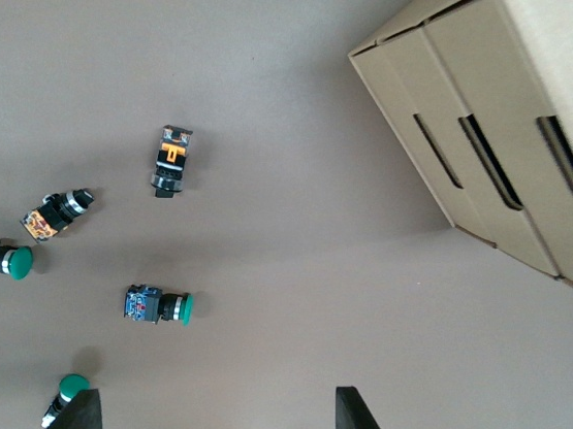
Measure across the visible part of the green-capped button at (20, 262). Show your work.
Real size ≈ 3.9 cm
Edges: (15, 279), (26, 247)
Size in pixels = √((26 − 15)² + (279 − 247)²) = 34 px
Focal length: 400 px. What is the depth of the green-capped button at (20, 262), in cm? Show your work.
Depth = focal length × real size / size in pixels = 400 × 3.9 / 34 = 45.9 cm
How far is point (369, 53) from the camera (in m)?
0.367
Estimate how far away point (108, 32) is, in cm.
40.4
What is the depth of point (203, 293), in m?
0.503
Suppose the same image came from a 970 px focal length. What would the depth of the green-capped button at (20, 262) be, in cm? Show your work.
Depth = focal length × real size / size in pixels = 970 × 3.9 / 34 = 111.3 cm
